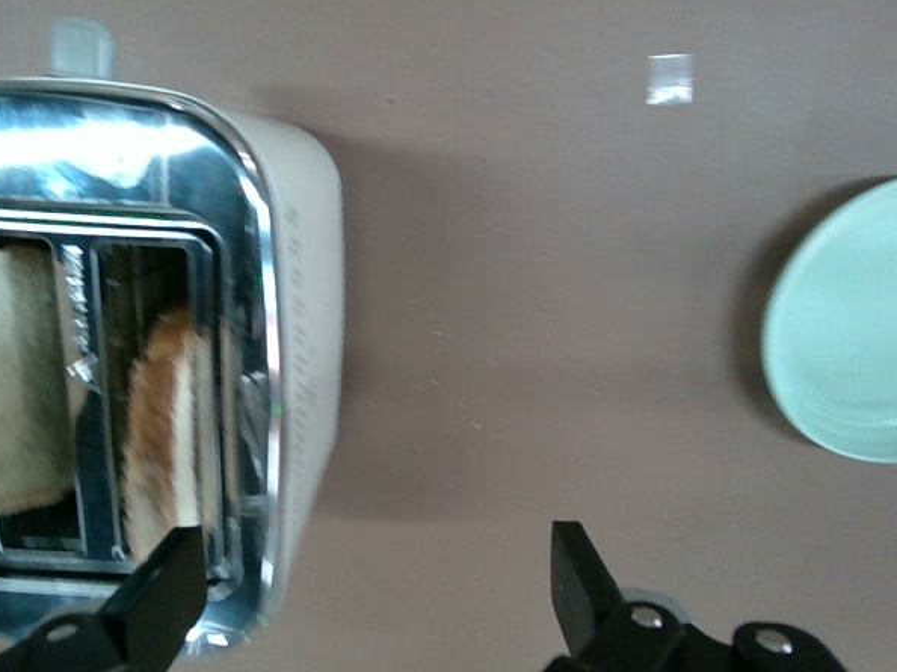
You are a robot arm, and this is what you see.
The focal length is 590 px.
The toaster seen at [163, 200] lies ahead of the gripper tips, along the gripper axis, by 5.3cm.
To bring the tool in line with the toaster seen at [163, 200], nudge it left.
